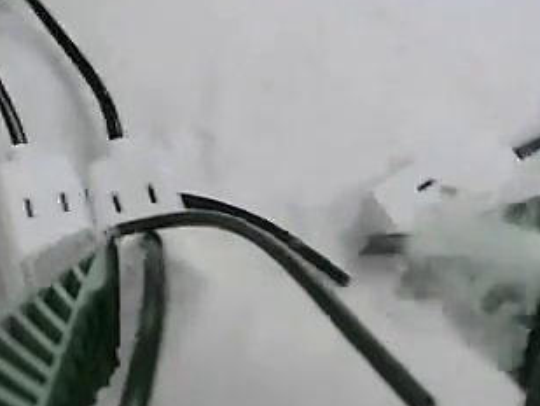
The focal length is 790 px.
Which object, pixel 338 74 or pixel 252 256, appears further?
pixel 338 74

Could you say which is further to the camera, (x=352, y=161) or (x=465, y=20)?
(x=465, y=20)

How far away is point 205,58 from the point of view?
0.312m

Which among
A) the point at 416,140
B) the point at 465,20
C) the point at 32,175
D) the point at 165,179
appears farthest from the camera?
the point at 465,20

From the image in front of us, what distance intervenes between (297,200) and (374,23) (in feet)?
0.293

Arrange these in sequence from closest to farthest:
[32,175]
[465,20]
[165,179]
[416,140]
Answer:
[32,175] < [165,179] < [416,140] < [465,20]

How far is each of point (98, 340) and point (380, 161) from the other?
7.84 inches

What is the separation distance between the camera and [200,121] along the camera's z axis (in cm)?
29.9

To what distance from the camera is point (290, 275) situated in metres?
0.274

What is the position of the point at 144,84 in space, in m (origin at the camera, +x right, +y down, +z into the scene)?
(-0.049, -0.046, 0.304)

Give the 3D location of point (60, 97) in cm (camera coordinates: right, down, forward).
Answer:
(-8.1, -4.1, 29.8)

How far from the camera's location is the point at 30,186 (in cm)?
25.3

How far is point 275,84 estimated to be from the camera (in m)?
0.309

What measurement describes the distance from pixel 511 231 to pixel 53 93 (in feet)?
0.680

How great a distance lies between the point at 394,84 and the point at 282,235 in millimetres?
80

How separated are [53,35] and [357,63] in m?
0.122

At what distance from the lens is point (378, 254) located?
281mm

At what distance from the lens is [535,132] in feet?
1.015

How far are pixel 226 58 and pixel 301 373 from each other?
0.412 feet

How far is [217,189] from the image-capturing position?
11.26 inches

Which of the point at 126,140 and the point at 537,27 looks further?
the point at 537,27

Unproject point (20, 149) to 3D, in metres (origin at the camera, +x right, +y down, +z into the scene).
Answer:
(-0.085, -0.018, 0.262)

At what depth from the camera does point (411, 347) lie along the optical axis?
26.8 centimetres
